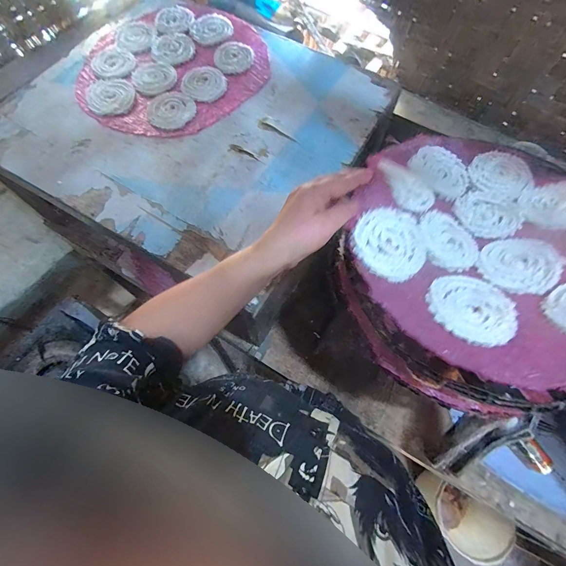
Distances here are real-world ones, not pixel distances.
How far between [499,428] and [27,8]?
1294 millimetres

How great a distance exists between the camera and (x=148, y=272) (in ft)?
2.14

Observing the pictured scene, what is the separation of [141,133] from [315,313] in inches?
18.19

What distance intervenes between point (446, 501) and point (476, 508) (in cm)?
9.3

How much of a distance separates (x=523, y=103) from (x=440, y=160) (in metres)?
0.43

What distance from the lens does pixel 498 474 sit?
560 millimetres

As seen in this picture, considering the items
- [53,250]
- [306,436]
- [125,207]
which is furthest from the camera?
[53,250]

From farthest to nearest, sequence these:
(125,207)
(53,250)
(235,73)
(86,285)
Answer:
(86,285) > (53,250) > (235,73) > (125,207)

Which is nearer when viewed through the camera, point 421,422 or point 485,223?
point 485,223

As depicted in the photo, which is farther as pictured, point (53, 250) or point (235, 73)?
point (53, 250)

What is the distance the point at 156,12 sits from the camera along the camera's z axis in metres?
0.65

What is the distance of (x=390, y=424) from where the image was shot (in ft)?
1.95

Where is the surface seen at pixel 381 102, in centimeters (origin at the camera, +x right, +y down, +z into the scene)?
(17.6, -32.4, 56.7)

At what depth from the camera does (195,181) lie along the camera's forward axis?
503mm

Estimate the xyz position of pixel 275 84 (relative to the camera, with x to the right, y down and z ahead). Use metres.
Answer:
(-0.014, -0.369, 0.587)

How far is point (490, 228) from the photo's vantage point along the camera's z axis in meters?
0.38

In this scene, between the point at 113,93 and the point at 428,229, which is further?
the point at 113,93

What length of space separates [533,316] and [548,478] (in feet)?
1.55

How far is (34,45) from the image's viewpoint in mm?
743

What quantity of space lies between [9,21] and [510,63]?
1.07 metres

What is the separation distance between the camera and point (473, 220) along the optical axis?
1.258 ft

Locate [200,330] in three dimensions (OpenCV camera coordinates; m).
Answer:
(-0.087, 0.050, 0.334)

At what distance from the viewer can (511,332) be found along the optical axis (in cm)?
28.5
